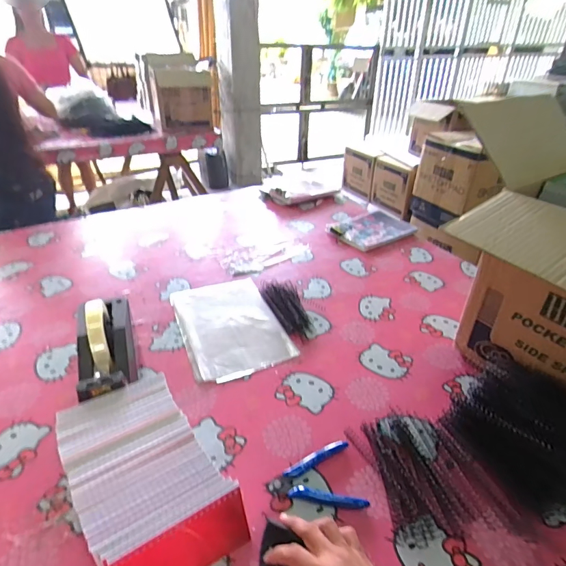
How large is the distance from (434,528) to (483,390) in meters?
0.19

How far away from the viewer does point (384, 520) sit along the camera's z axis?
0.45 metres

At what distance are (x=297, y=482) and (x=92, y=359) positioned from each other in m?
0.32

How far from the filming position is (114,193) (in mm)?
2658

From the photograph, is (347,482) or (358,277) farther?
(358,277)

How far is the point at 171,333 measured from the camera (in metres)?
0.71

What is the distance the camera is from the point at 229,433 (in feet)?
1.77

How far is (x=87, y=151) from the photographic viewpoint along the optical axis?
183.8 cm

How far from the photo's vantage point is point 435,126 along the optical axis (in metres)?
2.05

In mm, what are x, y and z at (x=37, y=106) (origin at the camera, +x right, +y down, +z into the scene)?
(-982, -708, 1553)

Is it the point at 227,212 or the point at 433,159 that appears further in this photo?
the point at 433,159

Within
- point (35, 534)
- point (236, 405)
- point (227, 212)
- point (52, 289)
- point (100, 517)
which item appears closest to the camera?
point (100, 517)

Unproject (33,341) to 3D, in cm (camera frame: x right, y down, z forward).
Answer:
(-44.1, 10.4, 68.6)

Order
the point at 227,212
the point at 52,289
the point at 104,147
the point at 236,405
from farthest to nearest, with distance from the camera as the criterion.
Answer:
1. the point at 104,147
2. the point at 227,212
3. the point at 52,289
4. the point at 236,405

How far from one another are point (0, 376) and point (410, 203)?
193.9 centimetres

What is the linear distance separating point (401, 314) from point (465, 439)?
29.0 cm

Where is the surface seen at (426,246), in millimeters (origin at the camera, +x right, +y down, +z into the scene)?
(376, -95, 1012)

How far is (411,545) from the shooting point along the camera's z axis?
0.42 metres

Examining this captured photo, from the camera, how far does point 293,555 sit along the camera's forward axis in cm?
37.7

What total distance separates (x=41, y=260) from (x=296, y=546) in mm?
850

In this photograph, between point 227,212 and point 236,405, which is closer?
point 236,405

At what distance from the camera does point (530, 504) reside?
0.45 m

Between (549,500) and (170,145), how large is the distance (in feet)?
6.51
